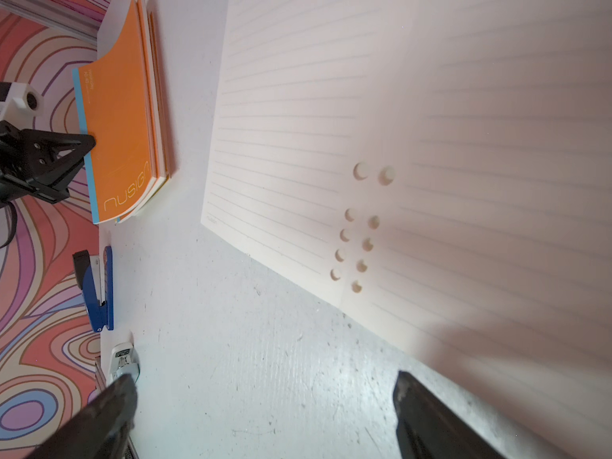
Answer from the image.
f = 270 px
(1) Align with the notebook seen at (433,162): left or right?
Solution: right
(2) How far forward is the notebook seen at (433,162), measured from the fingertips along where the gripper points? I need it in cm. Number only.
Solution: 4.1
